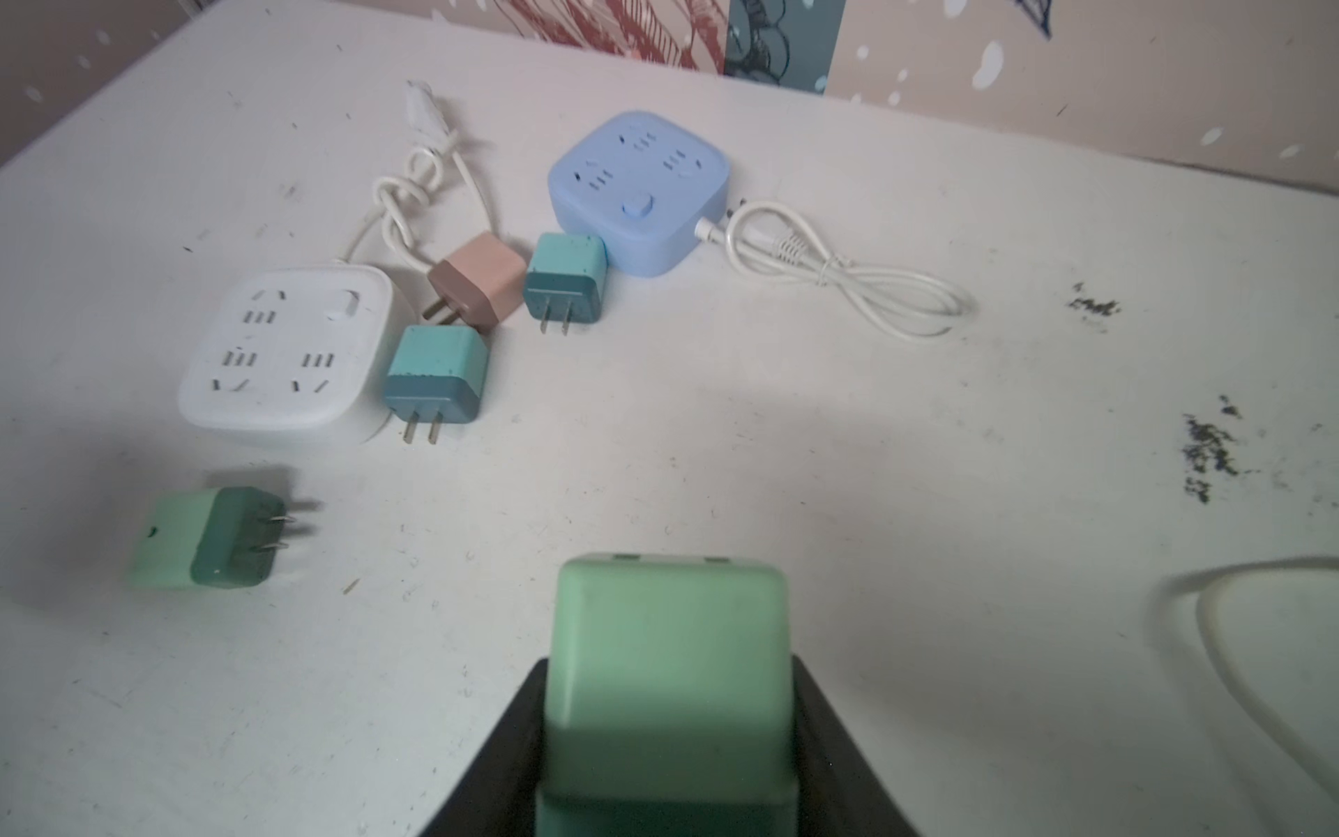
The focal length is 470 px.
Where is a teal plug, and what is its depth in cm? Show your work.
Position in the image: (569, 266)
Edges: (561, 317), (569, 235)
Span in pixels = √((569 − 561)² + (317 − 235)²) = 82 px
Real span ≈ 4.6 cm
Distance = focal length × real span ÷ span in pixels = 470 × 4.6 ÷ 82 = 26.4 cm
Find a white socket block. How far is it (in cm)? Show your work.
Position in the image: (286, 376)
Edges: (272, 443), (320, 265)
Span in pixels = √((320 − 272)² + (443 − 265)²) = 184 px
Real span ≈ 9.9 cm
Distance = focal length × real span ÷ span in pixels = 470 × 9.9 ÷ 184 = 25.3 cm
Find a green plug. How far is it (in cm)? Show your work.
Position in the image: (211, 533)
Edges: (209, 489), (209, 586)
Span in pixels = 586 − 489 = 97 px
Real span ≈ 4.1 cm
Distance = focal length × real span ÷ span in pixels = 470 × 4.1 ÷ 97 = 19.9 cm
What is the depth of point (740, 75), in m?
0.408
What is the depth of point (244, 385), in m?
0.238
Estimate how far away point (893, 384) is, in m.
0.265
